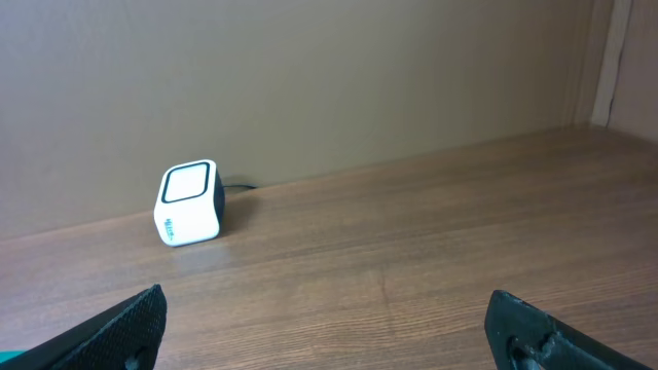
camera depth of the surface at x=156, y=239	21in
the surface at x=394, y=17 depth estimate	21in
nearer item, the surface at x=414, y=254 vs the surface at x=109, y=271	the surface at x=414, y=254
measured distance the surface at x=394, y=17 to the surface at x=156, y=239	20in
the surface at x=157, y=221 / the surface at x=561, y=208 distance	21in
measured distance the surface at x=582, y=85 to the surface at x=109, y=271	33in
